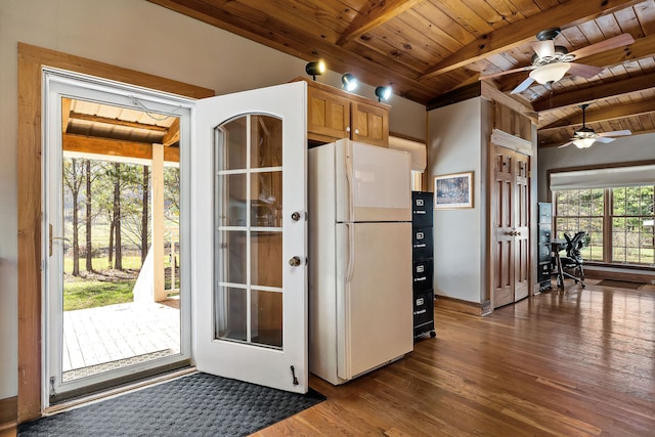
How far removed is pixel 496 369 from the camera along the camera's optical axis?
2.61 m

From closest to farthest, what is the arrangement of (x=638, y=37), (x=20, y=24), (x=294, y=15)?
(x=20, y=24)
(x=294, y=15)
(x=638, y=37)

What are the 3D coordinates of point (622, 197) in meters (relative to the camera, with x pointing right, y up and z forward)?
(5.65, 0.41, 6.57)

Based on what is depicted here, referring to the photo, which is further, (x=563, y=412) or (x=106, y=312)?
(x=106, y=312)

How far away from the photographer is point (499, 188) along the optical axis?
448 centimetres

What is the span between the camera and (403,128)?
4355 millimetres

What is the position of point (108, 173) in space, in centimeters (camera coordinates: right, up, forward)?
(-169, 35, 266)

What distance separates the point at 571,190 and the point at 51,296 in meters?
8.55

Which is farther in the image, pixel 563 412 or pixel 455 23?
pixel 455 23

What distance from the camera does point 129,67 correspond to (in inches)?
89.7

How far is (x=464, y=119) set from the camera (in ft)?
14.2

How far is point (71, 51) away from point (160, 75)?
50 cm

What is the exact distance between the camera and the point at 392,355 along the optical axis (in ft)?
8.74

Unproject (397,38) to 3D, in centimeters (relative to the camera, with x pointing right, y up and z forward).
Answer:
(68, 176, 335)

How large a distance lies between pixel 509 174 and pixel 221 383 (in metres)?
4.29

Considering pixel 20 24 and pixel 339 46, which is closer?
pixel 20 24

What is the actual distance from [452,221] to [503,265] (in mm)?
892

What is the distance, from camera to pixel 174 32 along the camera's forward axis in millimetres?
2457

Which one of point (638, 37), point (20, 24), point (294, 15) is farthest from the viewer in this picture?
point (638, 37)

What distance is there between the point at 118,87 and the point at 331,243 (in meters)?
1.76

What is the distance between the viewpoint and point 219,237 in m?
2.54

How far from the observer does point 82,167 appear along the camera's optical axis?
2471 millimetres

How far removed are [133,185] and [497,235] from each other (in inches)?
163
